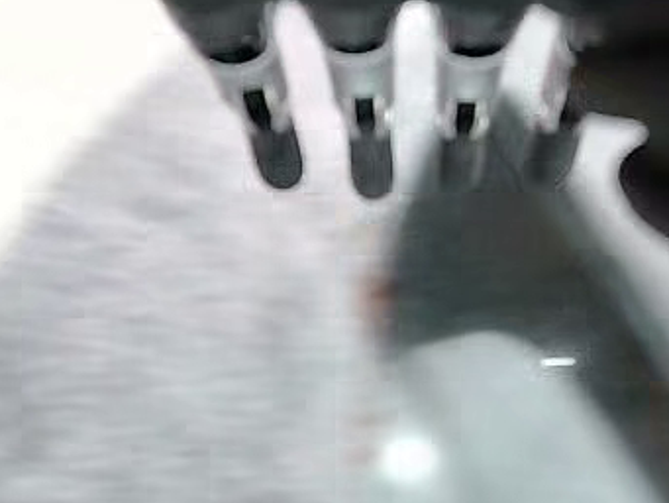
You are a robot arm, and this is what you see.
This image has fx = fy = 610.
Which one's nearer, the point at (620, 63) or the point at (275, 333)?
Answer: the point at (620, 63)
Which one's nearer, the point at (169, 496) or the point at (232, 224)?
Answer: the point at (169, 496)
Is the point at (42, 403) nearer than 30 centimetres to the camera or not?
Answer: no
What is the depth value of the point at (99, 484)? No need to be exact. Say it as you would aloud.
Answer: fifty-seven centimetres
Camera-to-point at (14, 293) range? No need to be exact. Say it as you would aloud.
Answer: sixty-five centimetres
